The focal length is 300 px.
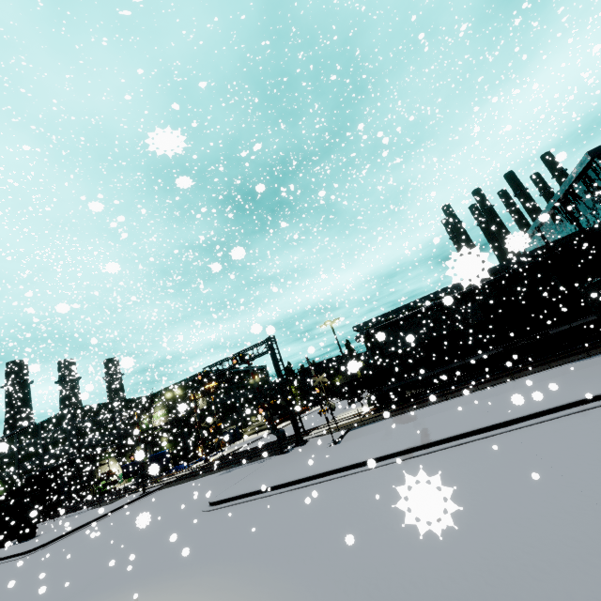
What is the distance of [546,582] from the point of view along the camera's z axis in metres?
4.19

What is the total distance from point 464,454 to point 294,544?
6085mm

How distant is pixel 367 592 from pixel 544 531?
322 centimetres

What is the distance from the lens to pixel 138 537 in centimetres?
1455

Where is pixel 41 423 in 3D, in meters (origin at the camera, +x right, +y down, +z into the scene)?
(-46.73, 22.14, 54.28)

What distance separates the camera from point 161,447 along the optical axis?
5241cm

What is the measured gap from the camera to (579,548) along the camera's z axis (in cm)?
455

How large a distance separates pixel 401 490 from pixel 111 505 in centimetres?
3822

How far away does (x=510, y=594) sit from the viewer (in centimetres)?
420

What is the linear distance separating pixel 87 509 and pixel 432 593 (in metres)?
41.7

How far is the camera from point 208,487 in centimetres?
2102

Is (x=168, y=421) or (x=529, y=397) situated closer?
(x=529, y=397)

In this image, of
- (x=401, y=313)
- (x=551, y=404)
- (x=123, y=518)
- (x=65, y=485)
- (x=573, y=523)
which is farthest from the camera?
(x=65, y=485)

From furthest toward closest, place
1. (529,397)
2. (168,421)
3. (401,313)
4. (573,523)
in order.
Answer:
(168,421) > (401,313) > (529,397) > (573,523)

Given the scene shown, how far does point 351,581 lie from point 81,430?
63.2 metres

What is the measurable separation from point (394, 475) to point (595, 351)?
1652cm

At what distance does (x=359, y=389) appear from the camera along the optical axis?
4950cm

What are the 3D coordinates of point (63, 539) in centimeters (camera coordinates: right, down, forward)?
(-1698, 1711, 2152)

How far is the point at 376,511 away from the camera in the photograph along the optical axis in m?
8.22

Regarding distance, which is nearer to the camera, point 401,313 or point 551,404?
point 551,404

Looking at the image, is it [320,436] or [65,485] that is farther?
[65,485]

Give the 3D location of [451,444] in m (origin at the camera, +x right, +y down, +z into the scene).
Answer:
(5.62, 5.38, 11.21)

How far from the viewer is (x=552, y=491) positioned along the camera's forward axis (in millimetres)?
6219
